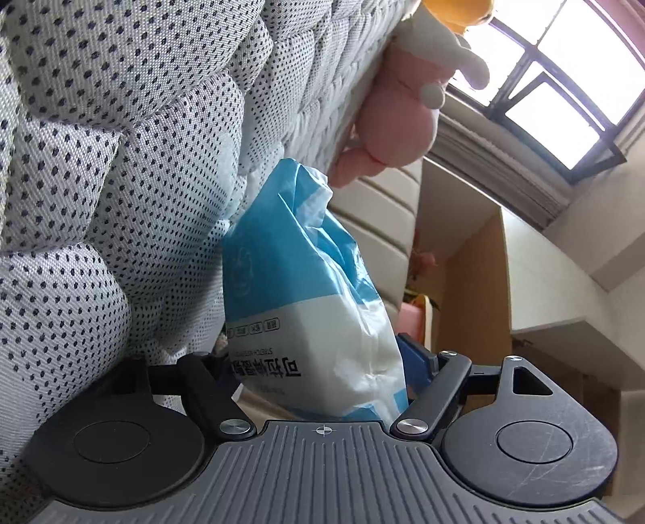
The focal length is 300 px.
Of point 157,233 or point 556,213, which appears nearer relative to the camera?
point 157,233

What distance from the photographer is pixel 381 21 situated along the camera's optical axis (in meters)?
0.26

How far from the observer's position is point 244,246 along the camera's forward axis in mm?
111

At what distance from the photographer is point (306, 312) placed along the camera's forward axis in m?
0.10

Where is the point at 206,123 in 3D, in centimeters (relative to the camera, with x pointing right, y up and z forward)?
(-3.0, 3.7, 6.8)

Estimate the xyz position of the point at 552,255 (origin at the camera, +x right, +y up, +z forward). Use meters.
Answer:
(1.324, 0.061, 1.371)

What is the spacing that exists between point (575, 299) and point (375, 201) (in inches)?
51.07

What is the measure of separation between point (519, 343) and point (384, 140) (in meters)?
0.94

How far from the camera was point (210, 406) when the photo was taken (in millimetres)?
68

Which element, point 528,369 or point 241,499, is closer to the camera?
point 241,499

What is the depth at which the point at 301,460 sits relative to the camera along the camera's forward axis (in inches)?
2.08

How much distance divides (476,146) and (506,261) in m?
1.04

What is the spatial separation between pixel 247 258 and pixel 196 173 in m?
0.04

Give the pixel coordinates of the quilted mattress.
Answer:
(101, 169)

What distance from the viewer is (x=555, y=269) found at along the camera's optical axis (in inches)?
51.42

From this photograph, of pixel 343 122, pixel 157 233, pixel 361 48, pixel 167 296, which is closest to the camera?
pixel 157 233

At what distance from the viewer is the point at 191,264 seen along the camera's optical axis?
4.21 inches

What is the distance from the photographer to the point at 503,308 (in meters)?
1.10
